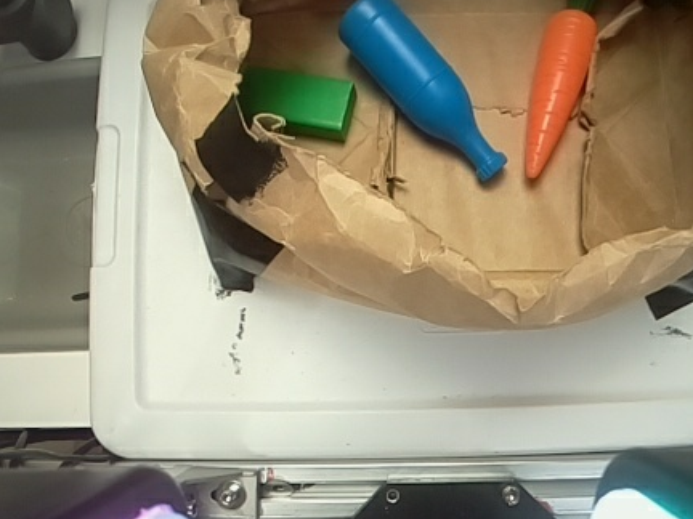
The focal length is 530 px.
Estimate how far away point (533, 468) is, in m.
0.285
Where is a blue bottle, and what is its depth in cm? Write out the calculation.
Position in the image: (380, 37)
Endpoints: (354, 5), (498, 171)
Apparent span = √((498 - 354)² + (171 - 5)²) = 220 px
Real span ≈ 11.1 cm
Depth = focal length × real span / apparent span = 530 × 11.1 / 220 = 26.7 cm
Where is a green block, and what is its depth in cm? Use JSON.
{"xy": [316, 104], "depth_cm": 28.3}
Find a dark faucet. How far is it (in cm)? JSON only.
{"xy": [24, 10], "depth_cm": 29.3}
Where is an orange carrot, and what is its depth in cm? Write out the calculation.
Position in the image: (567, 45)
Endpoints: (536, 65), (585, 77)
Apparent span = √((585 - 536)² + (77 - 65)²) = 50 px
Real span ≈ 2.6 cm
Depth = focal length × real span / apparent span = 530 × 2.6 / 50 = 27.6 cm
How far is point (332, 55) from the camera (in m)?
0.300
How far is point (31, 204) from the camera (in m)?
0.382
